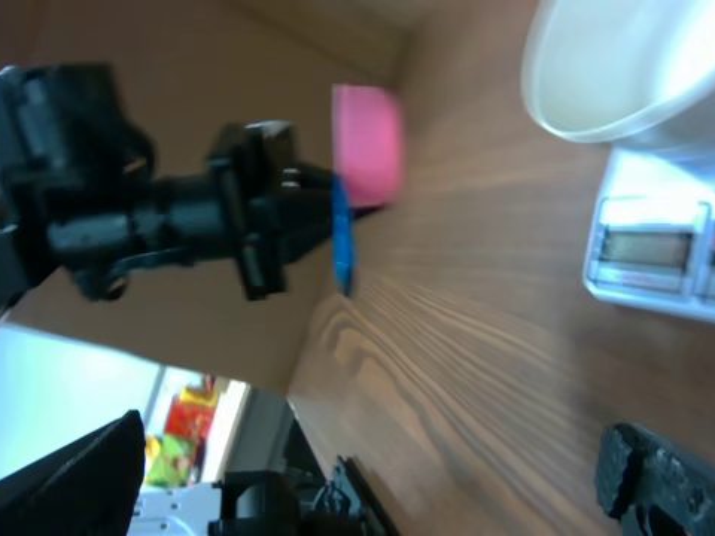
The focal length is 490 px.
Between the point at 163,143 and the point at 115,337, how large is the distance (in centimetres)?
35.5

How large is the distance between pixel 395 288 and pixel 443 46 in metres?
0.396

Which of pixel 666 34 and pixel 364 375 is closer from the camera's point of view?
pixel 666 34

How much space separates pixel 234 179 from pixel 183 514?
288mm

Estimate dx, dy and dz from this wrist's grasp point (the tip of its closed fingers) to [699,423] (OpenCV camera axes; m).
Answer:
(0.169, 0.044, 0.140)

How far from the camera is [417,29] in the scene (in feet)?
2.972

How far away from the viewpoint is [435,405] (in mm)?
467

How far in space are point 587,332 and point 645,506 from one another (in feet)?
0.858

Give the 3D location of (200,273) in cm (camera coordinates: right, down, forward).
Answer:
(-29.0, 1.0, 90.8)

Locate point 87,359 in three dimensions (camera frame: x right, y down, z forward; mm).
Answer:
(-1228, 417, 2243)

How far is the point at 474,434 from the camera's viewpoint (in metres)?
0.399

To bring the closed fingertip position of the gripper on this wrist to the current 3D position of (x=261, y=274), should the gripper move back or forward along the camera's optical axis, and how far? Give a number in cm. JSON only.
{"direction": "forward", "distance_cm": 21.6}

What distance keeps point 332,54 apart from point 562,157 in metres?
0.655

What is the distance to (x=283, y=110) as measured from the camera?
2.989ft

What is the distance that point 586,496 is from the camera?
284mm

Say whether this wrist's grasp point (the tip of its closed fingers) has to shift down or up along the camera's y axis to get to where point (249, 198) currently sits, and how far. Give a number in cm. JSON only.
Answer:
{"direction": "up", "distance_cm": 7.6}

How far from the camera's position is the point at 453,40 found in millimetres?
711

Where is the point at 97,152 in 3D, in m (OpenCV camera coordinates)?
(-0.149, -0.067, 0.283)

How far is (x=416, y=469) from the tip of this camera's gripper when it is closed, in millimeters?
408

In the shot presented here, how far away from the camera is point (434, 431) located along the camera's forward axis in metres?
0.457

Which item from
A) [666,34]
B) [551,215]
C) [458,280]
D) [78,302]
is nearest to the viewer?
[666,34]

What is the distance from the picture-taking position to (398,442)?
512 millimetres

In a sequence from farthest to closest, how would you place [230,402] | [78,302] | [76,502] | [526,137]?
[230,402] > [78,302] > [526,137] > [76,502]

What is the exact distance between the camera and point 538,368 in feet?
1.154

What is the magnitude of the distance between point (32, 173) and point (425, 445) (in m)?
0.384

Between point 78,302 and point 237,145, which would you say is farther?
point 78,302

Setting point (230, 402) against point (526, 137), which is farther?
point (230, 402)
